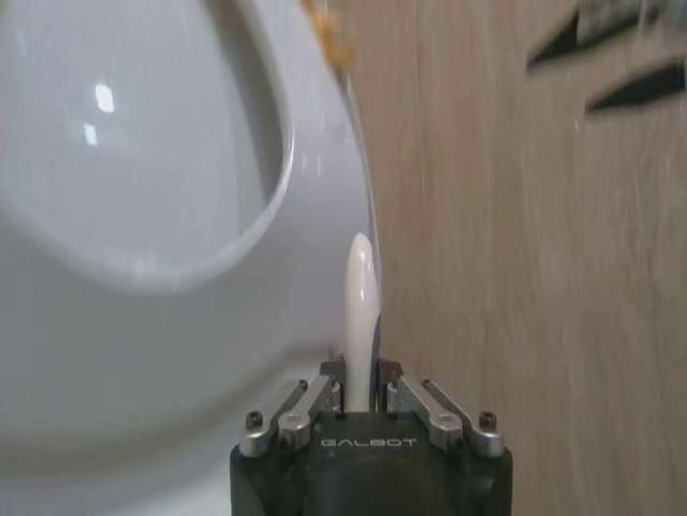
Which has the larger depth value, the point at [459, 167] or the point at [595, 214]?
The point at [459, 167].

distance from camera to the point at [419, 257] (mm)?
619 millimeters.

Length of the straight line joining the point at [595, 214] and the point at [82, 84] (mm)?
543 millimeters.

